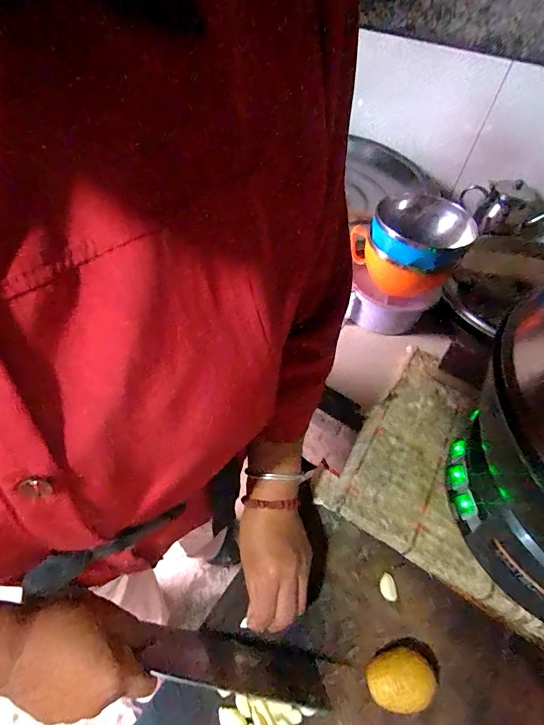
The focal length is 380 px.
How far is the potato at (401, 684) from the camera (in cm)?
37.5
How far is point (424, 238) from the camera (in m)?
0.539
